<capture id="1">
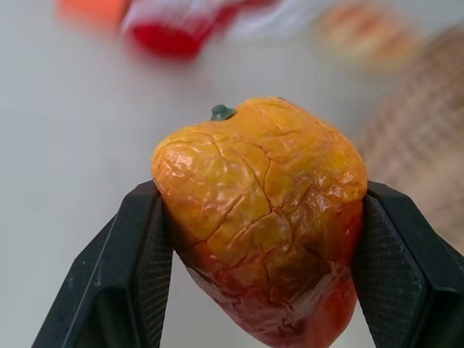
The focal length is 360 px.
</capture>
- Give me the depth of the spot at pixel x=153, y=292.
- Maybe 7 cm.
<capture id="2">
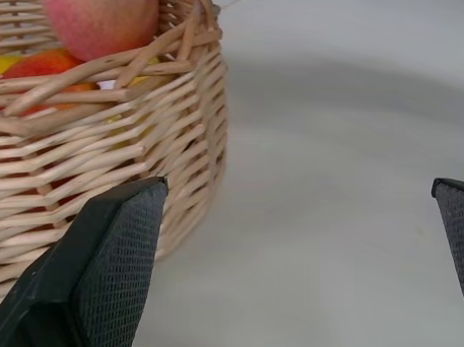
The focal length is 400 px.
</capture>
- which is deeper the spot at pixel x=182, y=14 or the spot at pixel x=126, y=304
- The spot at pixel x=182, y=14 is farther.
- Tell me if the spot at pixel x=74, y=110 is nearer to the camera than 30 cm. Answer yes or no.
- Yes.
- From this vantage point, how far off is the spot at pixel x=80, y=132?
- About 14 cm.
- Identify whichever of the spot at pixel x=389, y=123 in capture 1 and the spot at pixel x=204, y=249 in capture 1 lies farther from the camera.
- The spot at pixel x=389, y=123 in capture 1 sits farther back.
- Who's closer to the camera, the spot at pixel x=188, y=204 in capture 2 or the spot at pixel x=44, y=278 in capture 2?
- Going with the spot at pixel x=44, y=278 in capture 2.
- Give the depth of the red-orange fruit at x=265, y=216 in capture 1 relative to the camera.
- Somewhere near 7 cm.
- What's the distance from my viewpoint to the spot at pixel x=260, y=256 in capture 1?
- Maybe 8 cm.
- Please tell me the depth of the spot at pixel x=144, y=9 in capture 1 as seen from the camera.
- The depth is 25 cm.
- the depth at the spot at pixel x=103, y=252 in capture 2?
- About 7 cm from the camera.
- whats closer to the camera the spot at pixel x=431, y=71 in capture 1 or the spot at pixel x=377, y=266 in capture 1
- The spot at pixel x=377, y=266 in capture 1 is the nearer one.
